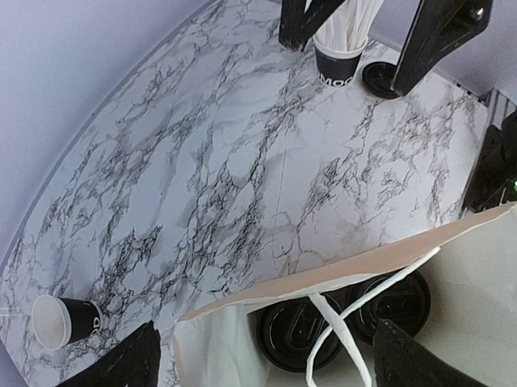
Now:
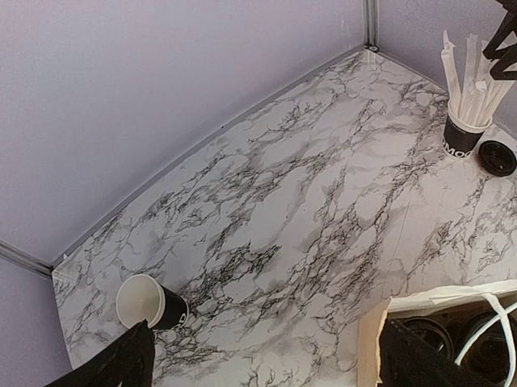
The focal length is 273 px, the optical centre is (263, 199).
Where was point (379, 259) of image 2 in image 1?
[262, 216]
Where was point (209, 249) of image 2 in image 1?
[101, 246]
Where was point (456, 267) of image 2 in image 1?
[351, 207]
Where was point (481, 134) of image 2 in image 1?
[357, 57]
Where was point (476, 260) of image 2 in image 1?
[374, 195]
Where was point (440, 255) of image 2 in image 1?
[331, 198]
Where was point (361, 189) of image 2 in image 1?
[231, 145]
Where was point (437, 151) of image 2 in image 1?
[313, 85]
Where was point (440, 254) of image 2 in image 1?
[330, 197]
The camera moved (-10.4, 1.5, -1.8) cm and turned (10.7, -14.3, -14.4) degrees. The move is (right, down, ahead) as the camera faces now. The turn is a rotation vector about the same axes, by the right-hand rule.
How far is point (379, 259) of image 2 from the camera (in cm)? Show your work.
Same point in image 1: (262, 216)
Lens distortion: too large to triangulate
Depth ≈ 40.4 cm
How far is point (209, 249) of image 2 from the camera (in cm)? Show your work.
Same point in image 1: (101, 246)
Lens distortion: too large to triangulate
Depth ≈ 49.3 cm
